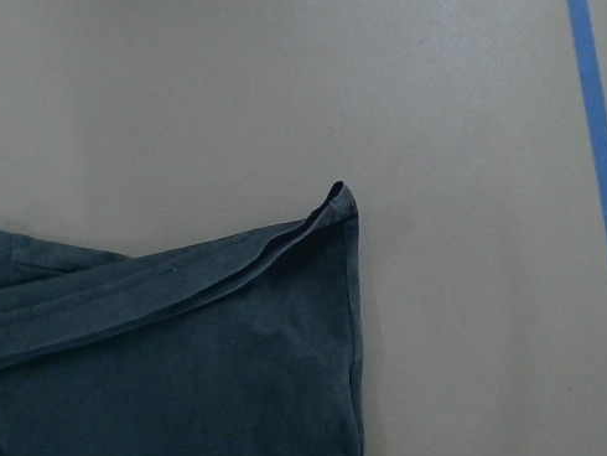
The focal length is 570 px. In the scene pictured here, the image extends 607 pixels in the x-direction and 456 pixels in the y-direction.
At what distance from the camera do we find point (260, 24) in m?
0.32

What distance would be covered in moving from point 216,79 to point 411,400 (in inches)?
7.84

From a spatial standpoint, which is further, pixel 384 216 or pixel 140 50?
pixel 140 50

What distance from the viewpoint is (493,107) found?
0.971ft

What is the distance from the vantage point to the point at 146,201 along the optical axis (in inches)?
12.36

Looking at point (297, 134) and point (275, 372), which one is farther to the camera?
point (297, 134)

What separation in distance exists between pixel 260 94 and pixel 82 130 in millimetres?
103

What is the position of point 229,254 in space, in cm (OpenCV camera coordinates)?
(-3.7, 1.4, 29.1)

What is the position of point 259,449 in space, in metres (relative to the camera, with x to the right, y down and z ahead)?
(-0.022, 0.109, 0.281)

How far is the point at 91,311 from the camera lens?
29.7cm

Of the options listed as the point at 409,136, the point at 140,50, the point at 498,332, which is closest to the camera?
the point at 498,332

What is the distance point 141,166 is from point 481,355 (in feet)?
0.67

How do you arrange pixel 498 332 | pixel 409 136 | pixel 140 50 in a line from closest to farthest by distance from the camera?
1. pixel 498 332
2. pixel 409 136
3. pixel 140 50

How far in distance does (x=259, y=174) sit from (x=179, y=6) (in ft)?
0.36

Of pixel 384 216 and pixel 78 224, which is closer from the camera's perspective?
pixel 384 216

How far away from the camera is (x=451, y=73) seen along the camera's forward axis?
301 mm

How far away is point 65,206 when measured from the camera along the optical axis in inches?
12.60

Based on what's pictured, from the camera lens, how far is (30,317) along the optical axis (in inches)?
11.83

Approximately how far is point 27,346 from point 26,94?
0.14 meters

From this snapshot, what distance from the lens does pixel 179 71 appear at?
32.2 cm

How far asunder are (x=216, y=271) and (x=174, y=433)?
0.08m

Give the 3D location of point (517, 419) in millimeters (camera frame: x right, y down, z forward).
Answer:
(103, 92, 272)

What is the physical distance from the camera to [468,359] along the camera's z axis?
11.00 inches
